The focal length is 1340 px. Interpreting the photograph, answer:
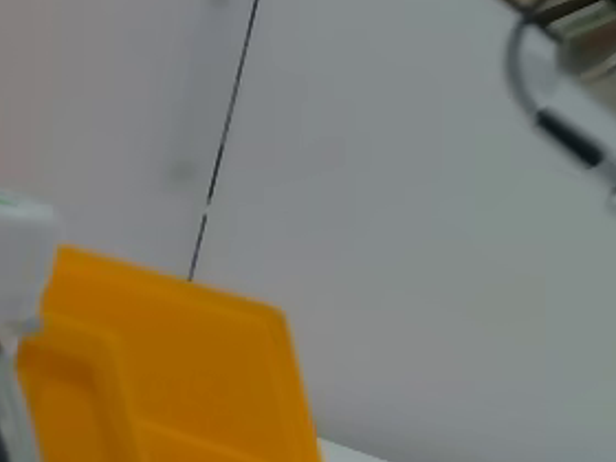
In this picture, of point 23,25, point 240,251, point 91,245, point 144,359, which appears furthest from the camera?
point 240,251

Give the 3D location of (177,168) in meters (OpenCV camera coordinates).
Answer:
(-0.084, -0.041, 0.869)

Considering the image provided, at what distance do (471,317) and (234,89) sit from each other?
224 mm

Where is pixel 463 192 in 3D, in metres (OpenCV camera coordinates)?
(0.101, -0.025, 0.865)

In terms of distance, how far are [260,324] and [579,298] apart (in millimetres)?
359

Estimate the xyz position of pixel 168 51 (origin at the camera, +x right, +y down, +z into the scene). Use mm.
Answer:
(-85, -109, 820)

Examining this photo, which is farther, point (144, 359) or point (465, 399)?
point (465, 399)

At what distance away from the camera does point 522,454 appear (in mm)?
854

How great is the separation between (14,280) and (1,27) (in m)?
0.491

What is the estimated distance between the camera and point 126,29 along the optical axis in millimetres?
772

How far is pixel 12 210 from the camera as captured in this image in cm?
19.9

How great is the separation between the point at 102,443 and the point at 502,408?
481 millimetres

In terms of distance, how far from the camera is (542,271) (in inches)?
33.43

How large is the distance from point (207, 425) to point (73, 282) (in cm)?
8.6

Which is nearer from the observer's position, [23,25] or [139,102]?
[23,25]

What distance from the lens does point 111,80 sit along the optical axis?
2.530 feet

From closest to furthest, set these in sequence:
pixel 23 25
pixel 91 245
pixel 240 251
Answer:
pixel 23 25, pixel 91 245, pixel 240 251

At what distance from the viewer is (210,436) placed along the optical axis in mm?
547

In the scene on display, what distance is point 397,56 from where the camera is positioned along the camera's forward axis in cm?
87.7

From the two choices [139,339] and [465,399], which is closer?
[139,339]

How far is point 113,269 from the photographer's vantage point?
566mm

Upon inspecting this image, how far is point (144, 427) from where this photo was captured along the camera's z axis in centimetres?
55.3

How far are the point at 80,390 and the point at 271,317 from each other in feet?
0.436
